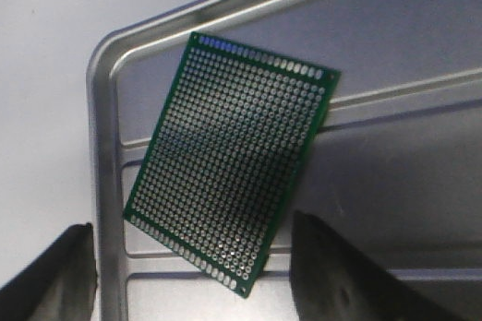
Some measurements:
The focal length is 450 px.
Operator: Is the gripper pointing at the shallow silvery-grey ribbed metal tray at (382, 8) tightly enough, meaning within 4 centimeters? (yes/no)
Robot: No
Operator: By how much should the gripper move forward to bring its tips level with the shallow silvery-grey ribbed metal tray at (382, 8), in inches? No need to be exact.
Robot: 2 inches
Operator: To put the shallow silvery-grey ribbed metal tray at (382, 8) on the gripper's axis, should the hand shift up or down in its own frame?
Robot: Up
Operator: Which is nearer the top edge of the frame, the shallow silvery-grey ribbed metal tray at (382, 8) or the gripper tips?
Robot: The shallow silvery-grey ribbed metal tray at (382, 8)
